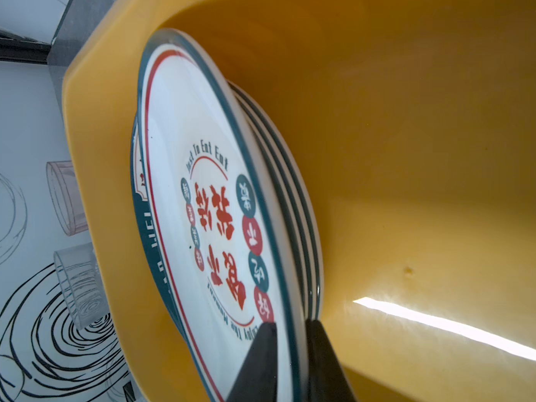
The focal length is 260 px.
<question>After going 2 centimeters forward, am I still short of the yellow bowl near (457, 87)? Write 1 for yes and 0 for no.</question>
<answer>1</answer>
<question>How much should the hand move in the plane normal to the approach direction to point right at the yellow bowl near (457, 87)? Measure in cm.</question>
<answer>Right: 6.3 centimeters, then up: 7.5 centimeters</answer>
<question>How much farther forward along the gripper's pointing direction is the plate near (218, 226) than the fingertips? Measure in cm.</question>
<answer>5.9 centimeters</answer>
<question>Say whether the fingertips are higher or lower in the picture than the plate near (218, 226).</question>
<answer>Lower</answer>
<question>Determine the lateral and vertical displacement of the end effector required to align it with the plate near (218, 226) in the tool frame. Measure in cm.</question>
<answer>Left: 3.8 centimeters, then up: 0.2 centimeters</answer>
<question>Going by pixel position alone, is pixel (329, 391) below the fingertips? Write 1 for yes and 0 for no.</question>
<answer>1</answer>
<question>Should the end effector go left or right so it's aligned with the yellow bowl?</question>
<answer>Right</answer>
